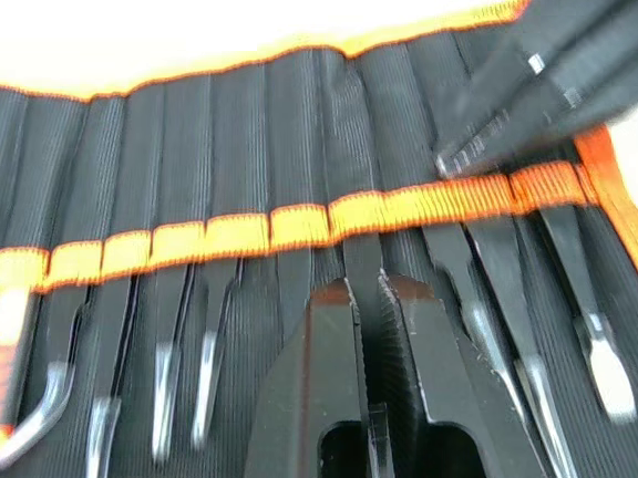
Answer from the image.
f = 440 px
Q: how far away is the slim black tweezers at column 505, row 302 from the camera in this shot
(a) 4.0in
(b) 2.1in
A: (a) 4.0in
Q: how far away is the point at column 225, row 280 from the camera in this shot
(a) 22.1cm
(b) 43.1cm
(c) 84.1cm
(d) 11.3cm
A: (d) 11.3cm
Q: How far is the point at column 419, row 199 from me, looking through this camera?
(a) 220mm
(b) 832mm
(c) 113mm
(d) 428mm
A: (c) 113mm
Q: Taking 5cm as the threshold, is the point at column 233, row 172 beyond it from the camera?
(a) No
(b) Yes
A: (b) Yes
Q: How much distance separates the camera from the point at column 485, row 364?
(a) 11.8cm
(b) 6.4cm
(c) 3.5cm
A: (b) 6.4cm
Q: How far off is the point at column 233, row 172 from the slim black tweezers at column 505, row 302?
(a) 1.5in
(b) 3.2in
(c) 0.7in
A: (b) 3.2in
